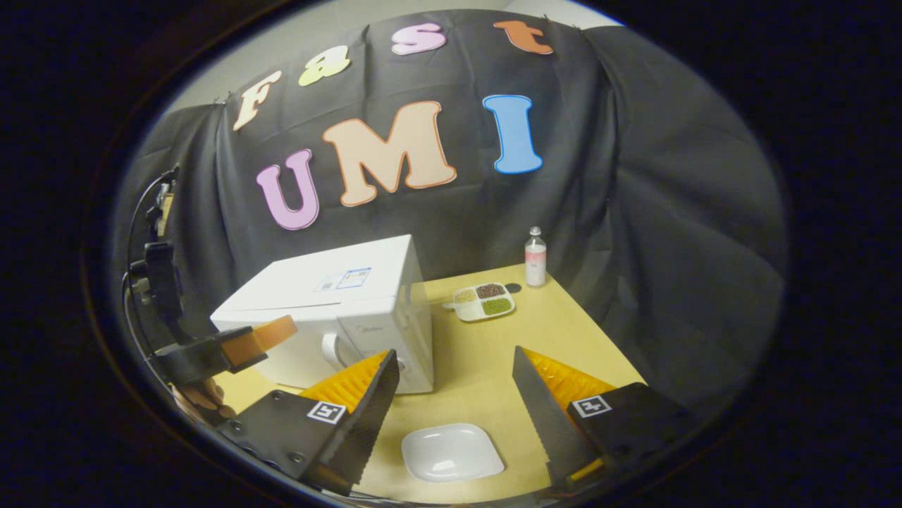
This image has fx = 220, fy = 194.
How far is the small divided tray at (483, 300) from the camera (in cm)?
62.2
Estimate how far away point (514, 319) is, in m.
0.520
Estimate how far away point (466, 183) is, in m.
0.625
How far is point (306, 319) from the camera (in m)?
0.250
